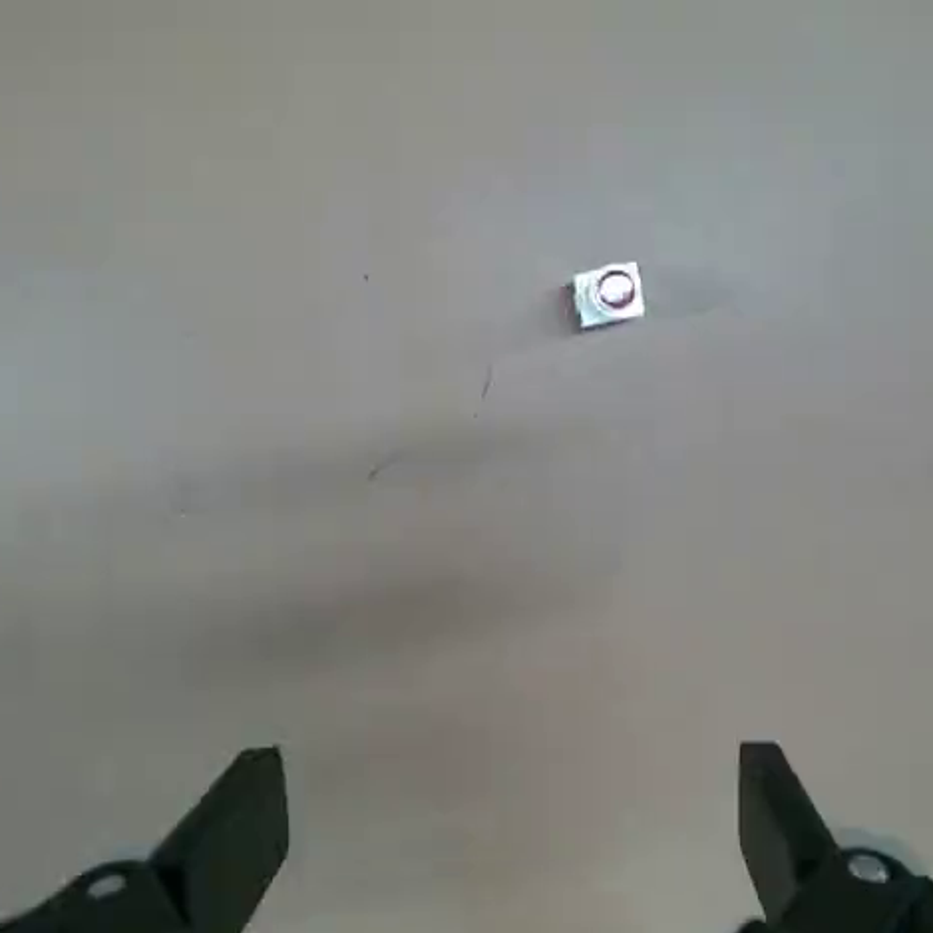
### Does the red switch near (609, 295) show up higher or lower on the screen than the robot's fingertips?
Higher.

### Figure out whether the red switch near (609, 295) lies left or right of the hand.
Right.

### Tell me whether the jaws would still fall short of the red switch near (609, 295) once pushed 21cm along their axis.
Yep.

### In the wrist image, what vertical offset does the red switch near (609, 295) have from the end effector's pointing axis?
12.7cm up.

